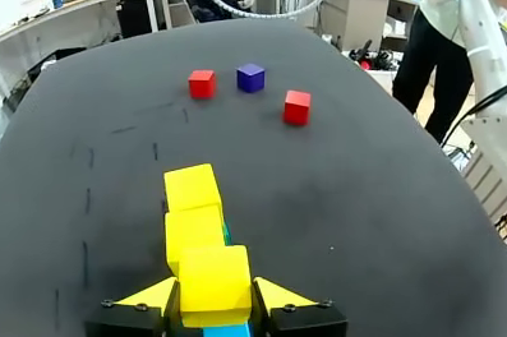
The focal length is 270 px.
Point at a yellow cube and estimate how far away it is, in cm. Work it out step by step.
Location: (190, 227)
Edges: (166, 244), (222, 235)
Span in the image = √((222 − 166)² + (244 − 235)²) = 57 px
Actual span ≈ 3.0 cm
Depth = focal length × actual span / span in the image = 270 × 3.0 / 57 = 14.2 cm
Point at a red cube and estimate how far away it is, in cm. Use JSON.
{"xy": [298, 102], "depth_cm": 30.7}
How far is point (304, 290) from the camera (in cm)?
19.5
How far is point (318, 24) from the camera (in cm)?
178.3
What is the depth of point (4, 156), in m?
0.346
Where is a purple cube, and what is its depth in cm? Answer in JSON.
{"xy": [249, 74], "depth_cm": 35.8}
